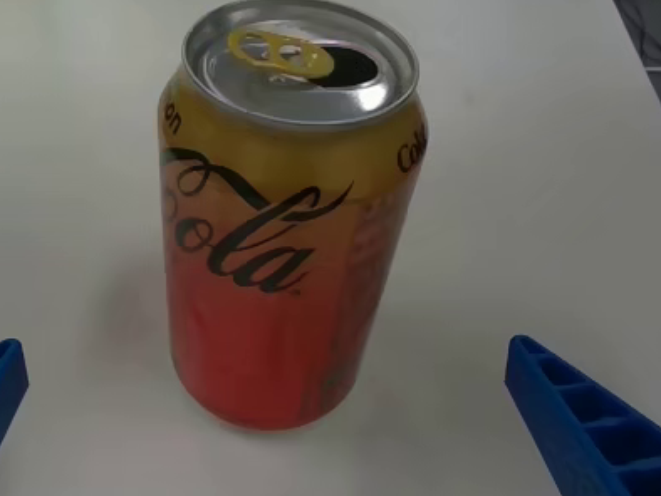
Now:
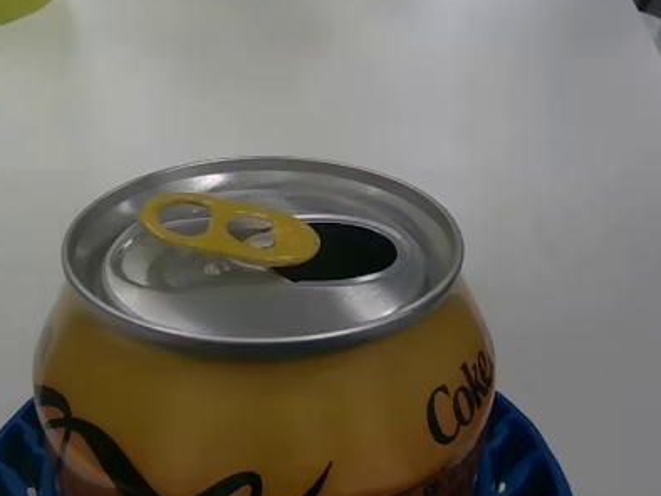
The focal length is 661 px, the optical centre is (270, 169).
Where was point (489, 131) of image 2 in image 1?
[431, 17]
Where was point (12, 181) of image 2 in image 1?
[8, 79]
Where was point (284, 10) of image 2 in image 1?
out of view
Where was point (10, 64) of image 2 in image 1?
out of view
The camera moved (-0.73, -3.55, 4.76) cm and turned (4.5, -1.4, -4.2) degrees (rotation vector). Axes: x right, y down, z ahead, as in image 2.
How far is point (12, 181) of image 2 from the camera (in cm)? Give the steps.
Match in image 1: (8, 79)
Lens distortion: small
Corrected for the turn = (8, 79) rotated by (-4.5, 1.4, 4.2) degrees = (34, 114)
Disparity in y = 114 − 181 = -67 px
Pixels from centre = 114 − 169 = -55 px
Depth = (focal length × move down − pixels from centre × move ahead) ÷ disparity = (661 × (-3.55) − (-55) × 4.76) ÷ (-67) = (-2346.55 − (-261.8)) ÷ (-67) = -2084.75 ÷ (-67) = 31.1 cm
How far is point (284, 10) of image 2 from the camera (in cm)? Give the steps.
Match in image 1: out of view, so can't triangulate
Depth by eye ≈ 49.3 cm
